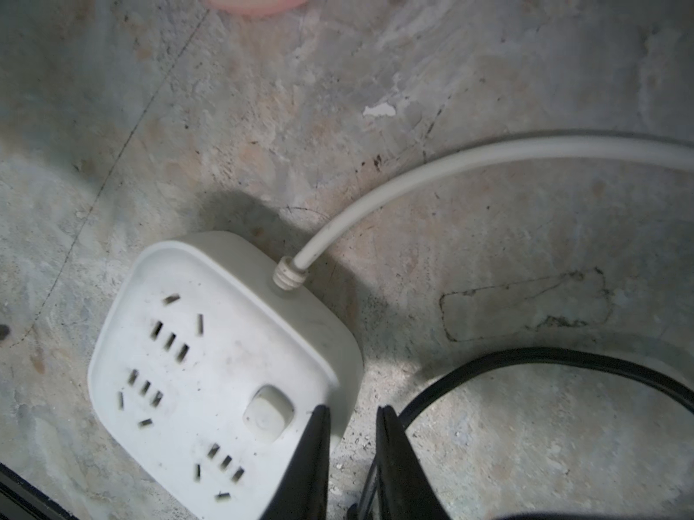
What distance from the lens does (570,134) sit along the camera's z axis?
9.3cm

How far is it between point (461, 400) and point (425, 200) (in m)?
0.08

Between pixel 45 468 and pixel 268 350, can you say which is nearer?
pixel 268 350

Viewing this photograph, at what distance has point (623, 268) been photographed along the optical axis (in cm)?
9.7

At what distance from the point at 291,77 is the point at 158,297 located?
0.302 ft

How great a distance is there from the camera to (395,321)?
120 millimetres

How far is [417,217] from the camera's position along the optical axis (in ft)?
0.36

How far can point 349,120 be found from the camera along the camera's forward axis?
10.9 centimetres

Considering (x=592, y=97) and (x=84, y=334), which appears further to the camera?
(x=84, y=334)

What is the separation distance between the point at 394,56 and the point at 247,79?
58mm

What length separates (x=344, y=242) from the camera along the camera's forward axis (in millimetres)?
118

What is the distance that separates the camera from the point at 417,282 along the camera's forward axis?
115 millimetres

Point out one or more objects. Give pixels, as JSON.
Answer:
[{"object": "black cord", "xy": [557, 359]}]

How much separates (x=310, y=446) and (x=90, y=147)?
161 millimetres

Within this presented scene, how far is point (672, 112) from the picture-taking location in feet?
0.28

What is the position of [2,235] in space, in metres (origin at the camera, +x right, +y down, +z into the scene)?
(-0.194, -0.013, 0.166)

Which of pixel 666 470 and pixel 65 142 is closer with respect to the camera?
pixel 666 470

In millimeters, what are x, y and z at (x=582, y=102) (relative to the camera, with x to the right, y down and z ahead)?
(74, -46, 91)
